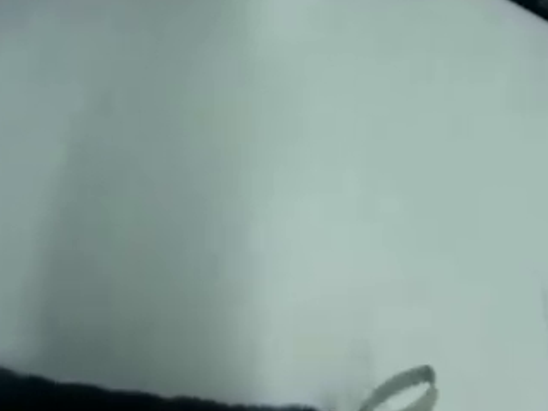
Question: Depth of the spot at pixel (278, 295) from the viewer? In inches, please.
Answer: About 5.6 inches.

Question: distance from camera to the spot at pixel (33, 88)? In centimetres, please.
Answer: It's roughly 18.8 centimetres from the lens.

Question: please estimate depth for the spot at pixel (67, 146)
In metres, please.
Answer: 0.168 metres.

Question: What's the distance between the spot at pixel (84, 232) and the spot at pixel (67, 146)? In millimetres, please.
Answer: I'd say 54 millimetres.

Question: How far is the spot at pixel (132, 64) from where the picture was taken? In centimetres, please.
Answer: About 20.3 centimetres from the camera.

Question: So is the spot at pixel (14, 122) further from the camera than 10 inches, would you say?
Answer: no

